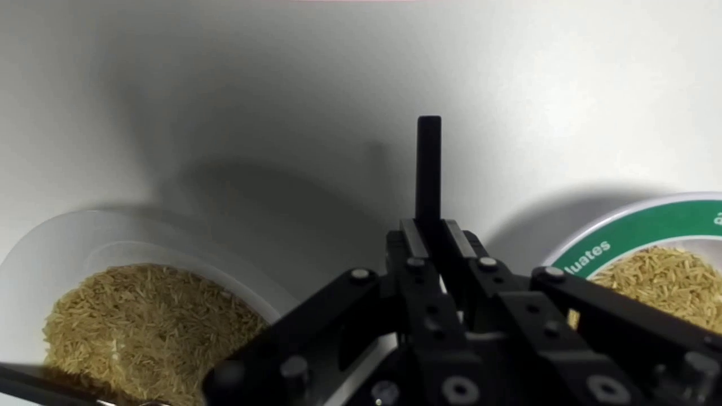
How far does the larger white bowl at column 44, row 243 lie from the point of view of this shot?
About 214 millimetres
Is the gap between the camera and the spot at pixel column 594, row 25 smaller than 100 millimetres?
Nope
Which object, the spot at pixel column 634, row 265 or the spot at pixel column 277, row 334, has more distance to the camera?
The spot at pixel column 634, row 265
Find the depth of the spot at pixel column 531, row 343.
About 83 millimetres
How far does the camera sit from the spot at pixel column 282, row 142?
About 229 millimetres
Figure out the depth difference between the spot at pixel column 717, row 66 and the closer spot at pixel column 375, row 387
About 126 millimetres
